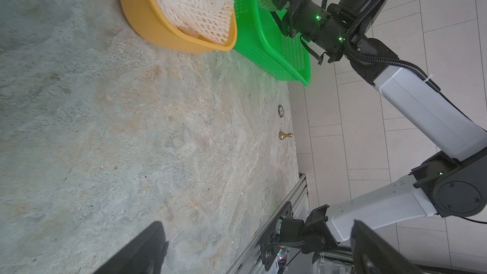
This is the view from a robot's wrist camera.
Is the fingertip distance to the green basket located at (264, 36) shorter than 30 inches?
Yep.

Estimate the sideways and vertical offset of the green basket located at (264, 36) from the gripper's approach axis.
Right: 0.3 inches, up: 2.0 inches.

